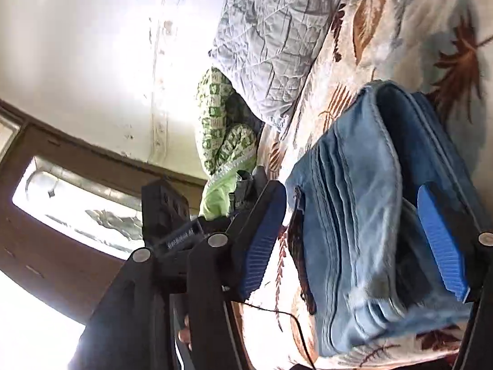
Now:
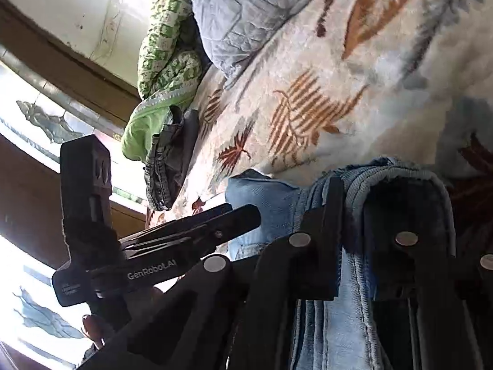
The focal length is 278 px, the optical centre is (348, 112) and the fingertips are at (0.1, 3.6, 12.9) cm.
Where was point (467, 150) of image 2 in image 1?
[439, 62]
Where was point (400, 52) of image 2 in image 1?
[389, 38]
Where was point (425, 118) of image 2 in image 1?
[407, 59]
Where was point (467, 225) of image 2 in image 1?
[453, 100]
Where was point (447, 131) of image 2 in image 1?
[423, 59]
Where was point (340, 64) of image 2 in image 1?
[356, 68]
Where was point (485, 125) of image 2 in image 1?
[443, 42]
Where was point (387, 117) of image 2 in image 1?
[387, 73]
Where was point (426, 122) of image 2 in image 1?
[409, 61]
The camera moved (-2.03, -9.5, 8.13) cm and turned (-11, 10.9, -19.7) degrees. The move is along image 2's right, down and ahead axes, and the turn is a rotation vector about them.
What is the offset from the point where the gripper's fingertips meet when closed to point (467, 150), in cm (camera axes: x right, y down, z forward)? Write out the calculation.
In image 1: (439, 62)
Lens distortion: small
With the camera's turn undone = (439, 62) rotated by (11, -10.9, 19.7) degrees = (407, 34)
Shift in y = 34 - 150 = -116 px
Pixels from centre = 34 - 112 = -78 px
Depth = (focal length × move down - pixels from centre × move ahead) / shift = (278 × (-9.5) - (-78) × 8.13) / (-116) = (-2641 - (-634.14)) / (-116) = -2006.86 / (-116) = 17.3 cm
Right of the camera ≈ 8.0 cm
Down from the camera ≈ 2.6 cm
Offset = (right, down, depth) - fingertips = (8.0, 2.6, 17.3) - (0.1, 3.6, 12.9) = (7.9, -1.0, 4.4) cm
If I closed now, would that point be between the fingertips? no
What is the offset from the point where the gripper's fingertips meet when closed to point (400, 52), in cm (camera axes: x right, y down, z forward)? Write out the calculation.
In image 1: (389, 38)
Lens distortion: small
With the camera's turn undone = (389, 38) rotated by (11, -10.9, 19.7) degrees = (371, -10)
Shift in y = -10 - 52 = -62 px
Pixels from centre = -10 - 112 = -122 px
Depth = (focal length × move down - pixels from centre × move ahead) / shift = (278 × (-9.5) - (-122) × 8.13) / (-62) = (-2641 - (-991.86)) / (-62) = -1649.14 / (-62) = 26.6 cm
Right of the camera ≈ 5.1 cm
Down from the camera ≈ -5.9 cm
Offset = (right, down, depth) - fingertips = (5.1, -5.9, 26.6) - (0.1, 3.6, 12.9) = (5.0, -9.5, 13.7) cm
If I closed now, would that point be between the fingertips? no
